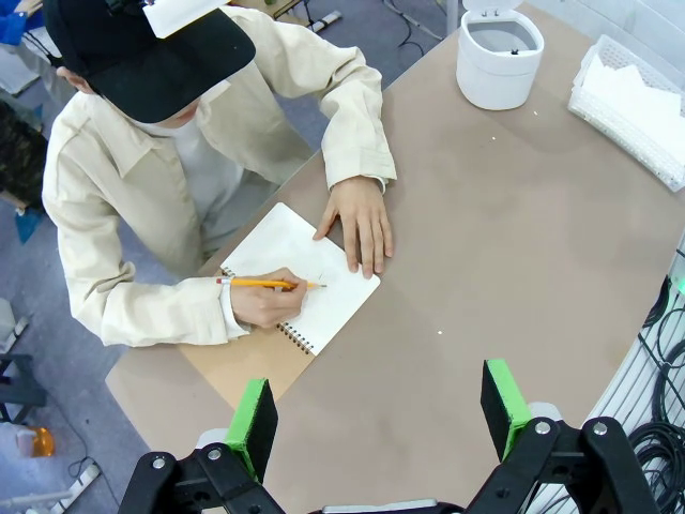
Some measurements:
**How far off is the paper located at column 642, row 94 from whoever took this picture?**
55.6 centimetres

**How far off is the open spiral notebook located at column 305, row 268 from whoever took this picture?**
56.9 centimetres

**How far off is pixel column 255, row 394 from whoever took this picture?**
13.3 centimetres

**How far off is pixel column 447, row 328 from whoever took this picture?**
51.6 centimetres

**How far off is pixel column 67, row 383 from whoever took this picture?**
145.6 centimetres

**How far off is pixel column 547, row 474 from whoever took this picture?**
9.3 centimetres

